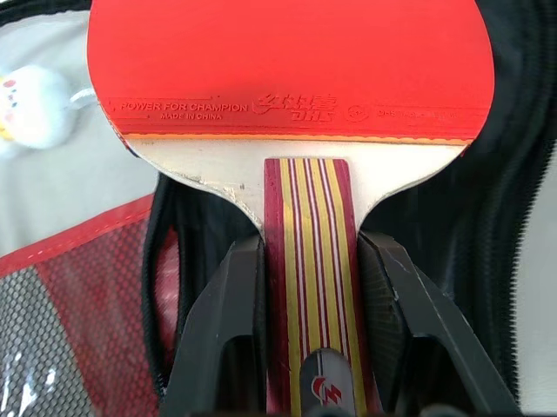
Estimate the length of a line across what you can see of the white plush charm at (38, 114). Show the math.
True size: about 5.4 cm
Edges: (38, 66), (38, 148)
Size in pixels = 148 - 66 = 82 px
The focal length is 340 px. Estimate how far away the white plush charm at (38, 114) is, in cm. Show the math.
Depth = focal length * true size / size in pixels = 340 * 5.4 / 82 = 22.4 cm
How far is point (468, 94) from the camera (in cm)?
10.7
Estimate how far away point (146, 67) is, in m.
0.104
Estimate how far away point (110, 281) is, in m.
0.175
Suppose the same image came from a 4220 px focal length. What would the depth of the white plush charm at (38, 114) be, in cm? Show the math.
Depth = focal length * true size / size in pixels = 4220 * 5.4 / 82 = 277.9 cm
